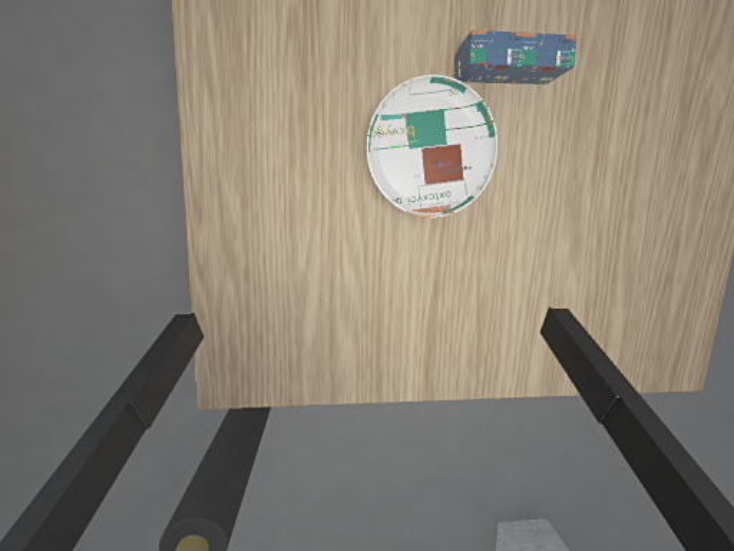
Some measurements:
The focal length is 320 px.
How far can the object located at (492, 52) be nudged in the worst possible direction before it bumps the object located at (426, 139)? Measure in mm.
7mm
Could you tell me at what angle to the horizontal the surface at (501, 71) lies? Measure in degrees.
89 degrees
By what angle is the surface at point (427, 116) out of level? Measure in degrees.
0 degrees
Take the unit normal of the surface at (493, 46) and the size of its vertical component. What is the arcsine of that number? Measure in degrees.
90 degrees
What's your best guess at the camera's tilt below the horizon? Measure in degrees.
78 degrees
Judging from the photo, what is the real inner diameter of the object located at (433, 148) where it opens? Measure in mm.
158mm
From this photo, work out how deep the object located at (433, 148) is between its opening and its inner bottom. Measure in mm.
16mm
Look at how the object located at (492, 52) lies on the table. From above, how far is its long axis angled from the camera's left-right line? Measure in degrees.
1 degree
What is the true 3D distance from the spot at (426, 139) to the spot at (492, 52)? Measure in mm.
109mm
